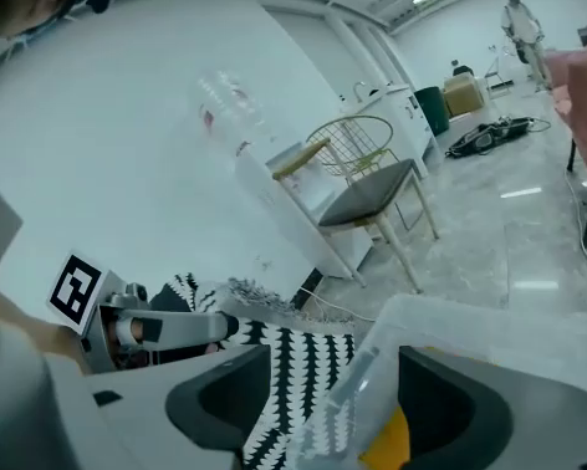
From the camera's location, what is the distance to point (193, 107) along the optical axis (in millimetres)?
908

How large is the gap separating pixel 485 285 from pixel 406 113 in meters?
1.58

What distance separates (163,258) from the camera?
82.6 centimetres

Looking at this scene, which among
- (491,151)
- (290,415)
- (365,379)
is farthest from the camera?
(491,151)

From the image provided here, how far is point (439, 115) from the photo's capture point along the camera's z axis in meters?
1.92

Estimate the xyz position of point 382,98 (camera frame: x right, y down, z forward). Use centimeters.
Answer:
(63.8, -108.7, 121.7)

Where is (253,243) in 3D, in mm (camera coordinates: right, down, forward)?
(-223, 43, 1052)

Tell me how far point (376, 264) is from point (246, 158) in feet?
2.76

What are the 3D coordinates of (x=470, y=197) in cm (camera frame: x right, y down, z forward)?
(98.9, -25.1, 78.9)

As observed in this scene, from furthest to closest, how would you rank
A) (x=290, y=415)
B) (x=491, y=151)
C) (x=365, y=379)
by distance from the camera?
(x=491, y=151)
(x=365, y=379)
(x=290, y=415)

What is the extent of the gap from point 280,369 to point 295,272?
0.85 meters

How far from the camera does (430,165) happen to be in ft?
4.81

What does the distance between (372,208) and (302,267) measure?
0.73 m

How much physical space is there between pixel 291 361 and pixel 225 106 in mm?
1052

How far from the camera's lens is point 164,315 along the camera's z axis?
5.26 inches

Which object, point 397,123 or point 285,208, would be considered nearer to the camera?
point 285,208

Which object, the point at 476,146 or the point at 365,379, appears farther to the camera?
the point at 476,146

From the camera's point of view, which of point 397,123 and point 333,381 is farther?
point 397,123

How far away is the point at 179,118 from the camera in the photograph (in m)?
0.93

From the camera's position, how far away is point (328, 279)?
1170mm

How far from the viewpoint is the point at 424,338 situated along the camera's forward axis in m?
0.32

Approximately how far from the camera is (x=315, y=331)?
384mm

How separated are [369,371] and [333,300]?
646 millimetres
